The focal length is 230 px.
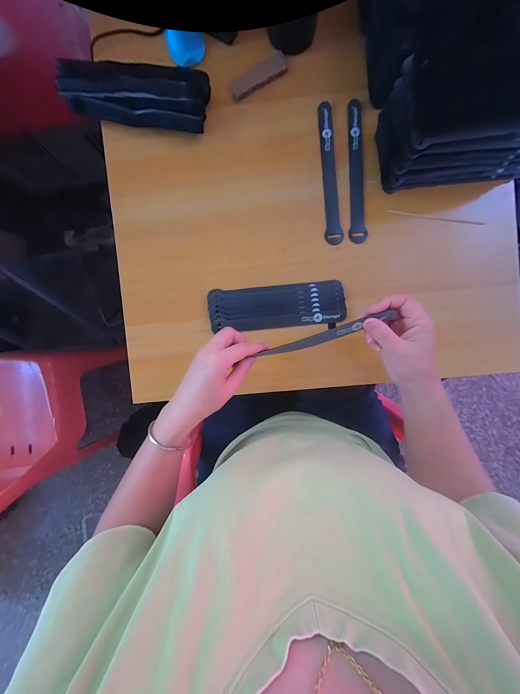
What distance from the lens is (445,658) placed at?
0.125m

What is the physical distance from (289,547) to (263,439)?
0.132 m

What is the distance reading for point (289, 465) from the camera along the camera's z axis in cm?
21.8

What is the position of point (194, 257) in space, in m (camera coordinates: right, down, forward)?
(-0.108, -0.148, 0.375)

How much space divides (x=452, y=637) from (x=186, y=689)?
0.152 metres

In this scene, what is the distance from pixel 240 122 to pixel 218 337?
1.140 feet

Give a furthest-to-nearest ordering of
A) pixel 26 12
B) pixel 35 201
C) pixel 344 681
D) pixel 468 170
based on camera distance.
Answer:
pixel 35 201 > pixel 26 12 > pixel 468 170 > pixel 344 681

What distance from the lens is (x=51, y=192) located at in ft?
2.715

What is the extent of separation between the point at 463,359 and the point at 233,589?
1.820 ft

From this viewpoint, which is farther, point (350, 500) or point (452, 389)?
point (452, 389)

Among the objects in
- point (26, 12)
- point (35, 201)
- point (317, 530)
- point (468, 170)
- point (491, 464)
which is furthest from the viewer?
point (491, 464)

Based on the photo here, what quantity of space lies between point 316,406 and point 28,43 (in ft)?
2.863

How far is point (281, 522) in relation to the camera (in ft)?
0.601

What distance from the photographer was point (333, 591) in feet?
0.515

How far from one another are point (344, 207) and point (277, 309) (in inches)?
7.24

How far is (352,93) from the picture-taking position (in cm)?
35.0

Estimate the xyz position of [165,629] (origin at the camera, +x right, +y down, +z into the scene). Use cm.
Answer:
(-6.0, 18.0, 14.5)

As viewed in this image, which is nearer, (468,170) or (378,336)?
(378,336)

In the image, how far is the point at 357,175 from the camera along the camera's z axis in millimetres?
342

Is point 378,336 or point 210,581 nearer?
point 210,581

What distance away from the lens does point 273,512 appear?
187mm

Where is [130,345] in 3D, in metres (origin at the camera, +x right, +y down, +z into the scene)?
(-0.204, -0.002, 0.357)

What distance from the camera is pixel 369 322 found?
25.1 centimetres
